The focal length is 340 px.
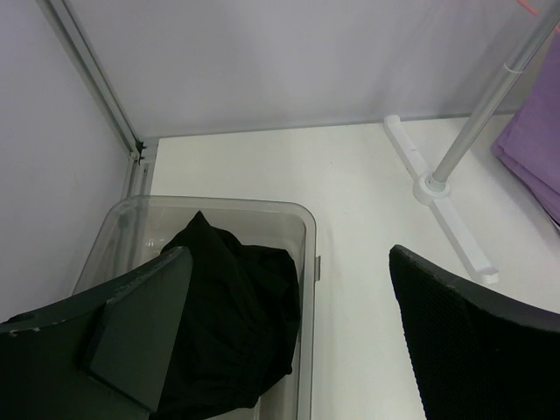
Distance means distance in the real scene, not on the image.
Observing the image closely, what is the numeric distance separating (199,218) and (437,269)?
0.43 m

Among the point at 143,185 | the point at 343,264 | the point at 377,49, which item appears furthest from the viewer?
the point at 143,185

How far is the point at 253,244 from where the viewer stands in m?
0.55

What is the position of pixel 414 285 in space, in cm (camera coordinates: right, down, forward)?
(4.5, 2.6, 11.9)

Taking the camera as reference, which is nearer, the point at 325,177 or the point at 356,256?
the point at 356,256

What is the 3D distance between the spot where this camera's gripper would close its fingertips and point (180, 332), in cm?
31.5

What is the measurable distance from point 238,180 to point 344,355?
35.3 centimetres

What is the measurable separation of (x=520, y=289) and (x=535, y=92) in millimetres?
318

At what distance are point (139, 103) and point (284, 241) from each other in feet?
1.29

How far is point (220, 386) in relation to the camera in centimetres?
39.0

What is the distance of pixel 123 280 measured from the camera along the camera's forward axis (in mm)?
104

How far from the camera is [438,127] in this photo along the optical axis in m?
0.71

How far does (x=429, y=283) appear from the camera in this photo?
106mm

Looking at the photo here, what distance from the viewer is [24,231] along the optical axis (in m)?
0.41

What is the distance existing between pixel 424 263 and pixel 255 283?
1.222 feet

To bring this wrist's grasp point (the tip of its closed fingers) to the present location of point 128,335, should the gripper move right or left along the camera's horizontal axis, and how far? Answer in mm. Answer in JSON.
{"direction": "left", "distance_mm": 44}

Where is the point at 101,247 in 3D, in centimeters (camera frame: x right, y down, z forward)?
(-25.2, 5.1, 46.9)

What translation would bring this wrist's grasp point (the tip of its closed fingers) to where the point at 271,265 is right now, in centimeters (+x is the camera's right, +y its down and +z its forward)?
(-2.0, 6.3, 36.1)

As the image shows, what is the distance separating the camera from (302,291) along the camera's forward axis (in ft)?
1.45

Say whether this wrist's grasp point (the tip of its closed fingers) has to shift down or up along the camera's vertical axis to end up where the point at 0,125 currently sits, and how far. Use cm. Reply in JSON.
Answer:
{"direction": "up", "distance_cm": 11.6}

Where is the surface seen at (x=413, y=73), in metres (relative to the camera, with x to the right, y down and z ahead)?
(0.249, -0.264, 0.655)

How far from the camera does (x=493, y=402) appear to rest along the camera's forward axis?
0.07 meters

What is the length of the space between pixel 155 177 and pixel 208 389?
409 mm

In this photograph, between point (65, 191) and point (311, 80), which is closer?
point (65, 191)

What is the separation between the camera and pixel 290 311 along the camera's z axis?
1.436 ft

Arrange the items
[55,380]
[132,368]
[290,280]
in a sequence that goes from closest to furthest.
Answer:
[55,380]
[132,368]
[290,280]

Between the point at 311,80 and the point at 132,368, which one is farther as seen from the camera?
the point at 311,80
